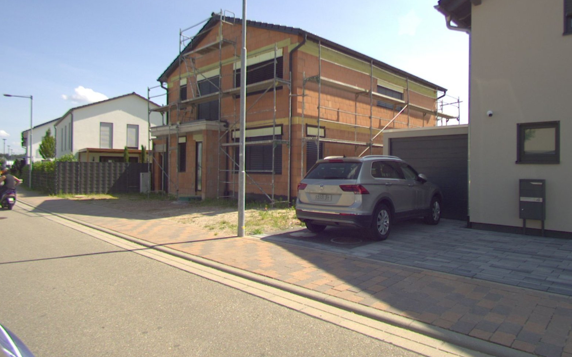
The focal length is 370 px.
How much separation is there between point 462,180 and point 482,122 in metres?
1.98

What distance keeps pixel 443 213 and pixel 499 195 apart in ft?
4.90

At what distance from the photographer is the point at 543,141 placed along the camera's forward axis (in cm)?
767

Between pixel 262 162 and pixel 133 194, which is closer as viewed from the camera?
pixel 262 162

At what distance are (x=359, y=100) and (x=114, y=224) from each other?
33.5 ft

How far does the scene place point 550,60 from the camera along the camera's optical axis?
7.29 m

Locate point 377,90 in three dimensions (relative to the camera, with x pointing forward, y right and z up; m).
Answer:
(16.35, 4.18, 3.87)

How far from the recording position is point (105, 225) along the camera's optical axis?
9623 millimetres

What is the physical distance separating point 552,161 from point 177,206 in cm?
1214

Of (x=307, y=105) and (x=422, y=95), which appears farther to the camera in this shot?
(x=422, y=95)

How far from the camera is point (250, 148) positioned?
14626 millimetres

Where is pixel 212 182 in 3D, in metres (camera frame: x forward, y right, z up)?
(15.18, -2.99, -0.16)

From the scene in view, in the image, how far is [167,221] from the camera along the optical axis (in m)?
10.3

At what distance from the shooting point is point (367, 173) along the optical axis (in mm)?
6794

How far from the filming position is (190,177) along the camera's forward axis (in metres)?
17.6

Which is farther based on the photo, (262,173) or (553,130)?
(262,173)

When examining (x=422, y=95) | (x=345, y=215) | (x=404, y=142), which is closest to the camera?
(x=345, y=215)

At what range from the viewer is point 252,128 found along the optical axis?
14.2 m

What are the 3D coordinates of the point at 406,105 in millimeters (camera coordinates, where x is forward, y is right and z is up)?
(16190, 5421, 3198)

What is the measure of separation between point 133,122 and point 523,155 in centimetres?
3025

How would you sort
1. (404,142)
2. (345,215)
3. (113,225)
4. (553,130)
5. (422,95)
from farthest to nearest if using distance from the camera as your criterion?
1. (422,95)
2. (404,142)
3. (113,225)
4. (553,130)
5. (345,215)

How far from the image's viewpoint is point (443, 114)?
62.5ft

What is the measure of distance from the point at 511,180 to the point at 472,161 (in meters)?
0.98
